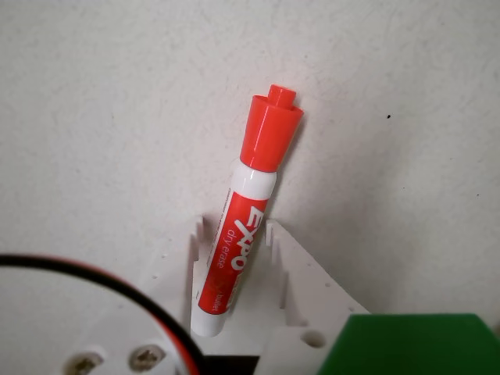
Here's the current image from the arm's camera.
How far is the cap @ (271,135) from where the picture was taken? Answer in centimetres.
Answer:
10.4 centimetres
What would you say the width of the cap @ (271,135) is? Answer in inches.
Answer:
0.7 inches
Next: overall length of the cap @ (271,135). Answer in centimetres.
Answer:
3.3 centimetres
